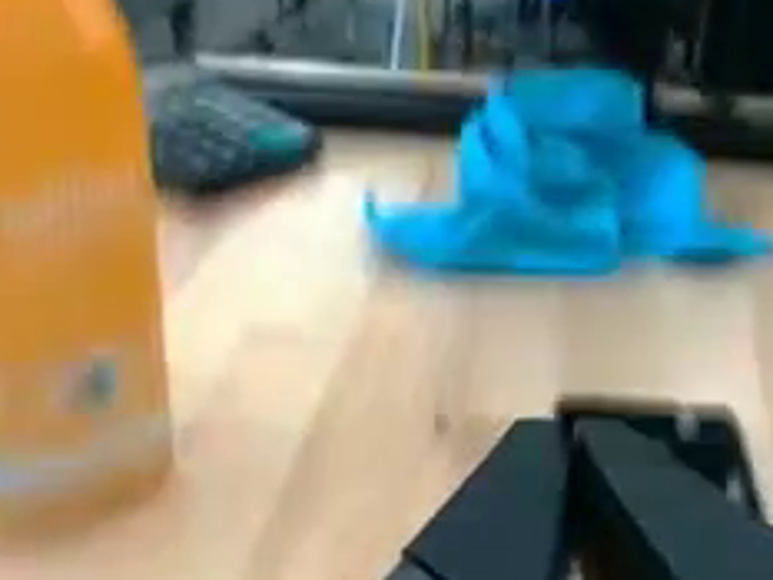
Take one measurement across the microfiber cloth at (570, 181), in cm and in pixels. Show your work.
True size ~ 11.3 cm
Edge pixels: (570, 71), (570, 273)
Size in the image = 273 - 71 = 202 px
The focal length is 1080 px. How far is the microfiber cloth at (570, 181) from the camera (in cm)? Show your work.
Distance = focal length * true size / size in the image = 1080 * 11.3 / 202 = 60.4 cm
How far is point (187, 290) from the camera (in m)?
0.523
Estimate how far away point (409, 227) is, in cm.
57.9
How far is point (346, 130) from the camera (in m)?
0.762
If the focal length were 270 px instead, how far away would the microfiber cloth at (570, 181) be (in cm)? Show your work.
Distance = focal length * true size / size in the image = 270 * 11.3 / 202 = 15.1 cm
